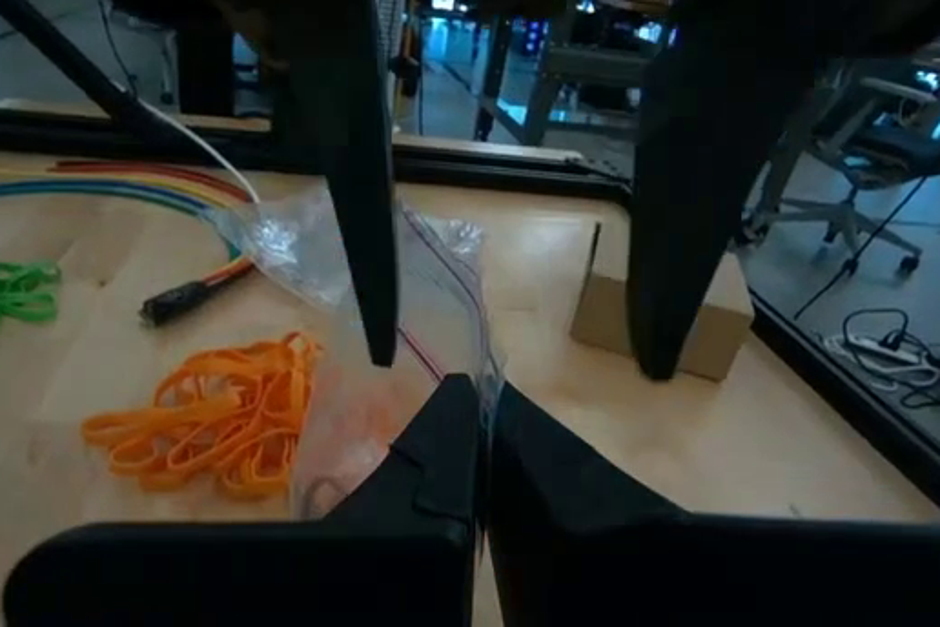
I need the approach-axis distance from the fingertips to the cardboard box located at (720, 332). 249 millimetres
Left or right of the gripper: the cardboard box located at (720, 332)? Right
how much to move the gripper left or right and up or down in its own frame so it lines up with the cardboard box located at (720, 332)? Right 186 millimetres / down 95 millimetres
